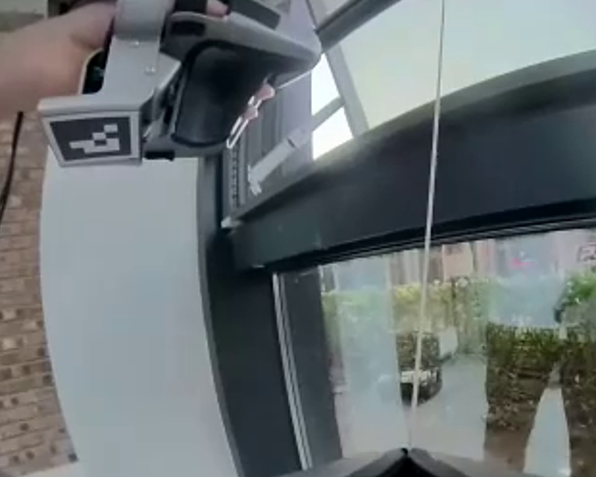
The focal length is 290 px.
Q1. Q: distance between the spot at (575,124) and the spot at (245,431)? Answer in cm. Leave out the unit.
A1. 58.3

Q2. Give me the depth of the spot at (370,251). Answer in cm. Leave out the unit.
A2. 31.4

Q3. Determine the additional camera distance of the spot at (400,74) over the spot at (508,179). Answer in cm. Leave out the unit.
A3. 42.6

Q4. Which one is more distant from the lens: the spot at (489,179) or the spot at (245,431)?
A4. spot at (245,431)

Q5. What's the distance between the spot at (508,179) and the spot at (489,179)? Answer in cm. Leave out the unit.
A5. 1.4

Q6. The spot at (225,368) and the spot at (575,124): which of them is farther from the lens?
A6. spot at (225,368)

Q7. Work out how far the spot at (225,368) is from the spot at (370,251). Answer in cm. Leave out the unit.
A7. 31.9

